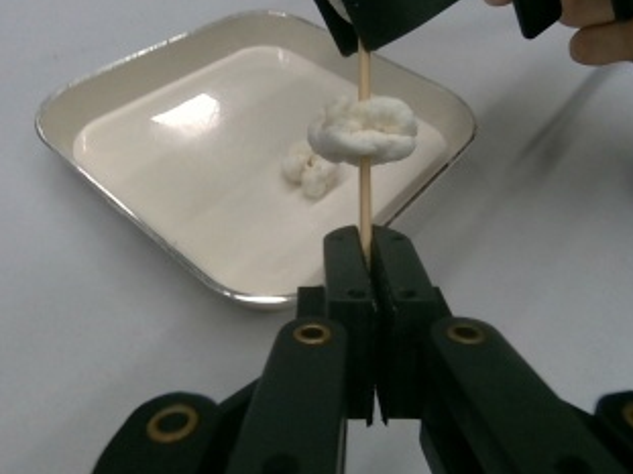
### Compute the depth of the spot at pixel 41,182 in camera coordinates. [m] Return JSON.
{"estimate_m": 0.183}

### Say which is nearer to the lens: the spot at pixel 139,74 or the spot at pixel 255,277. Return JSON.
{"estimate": "spot at pixel 255,277"}

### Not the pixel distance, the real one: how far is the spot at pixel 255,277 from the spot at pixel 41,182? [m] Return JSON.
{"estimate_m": 0.102}

